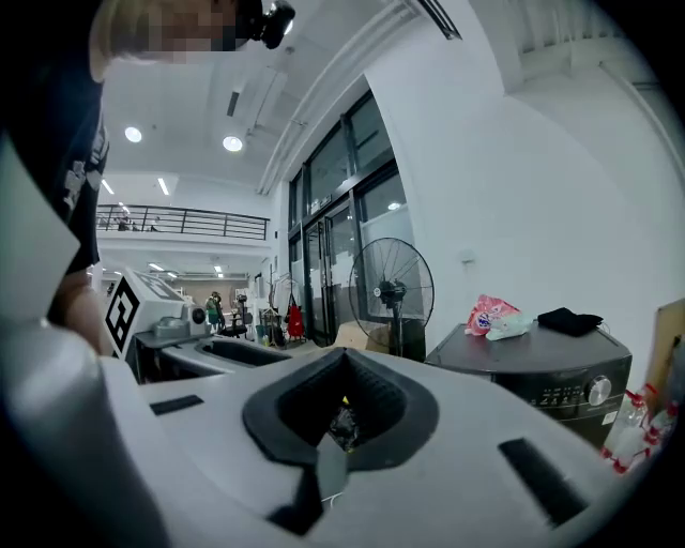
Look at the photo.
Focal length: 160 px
what is distance of point (283, 305) to the camera
Roughly is fine. Tell me briefly.
=> Close to 3.2 m.
Along the camera's depth axis, how much farther is point (304, 299) than point (385, 303)? Roughly is fine. Tell me briefly.
=> by 2.0 m
does the camera sit more than 1.6 m from point (446, 253)
Return a boolean.
=> false
Which is closer: point (238, 160), point (434, 252)? Tell me briefly.
=> It looks like point (434, 252) is nearer.
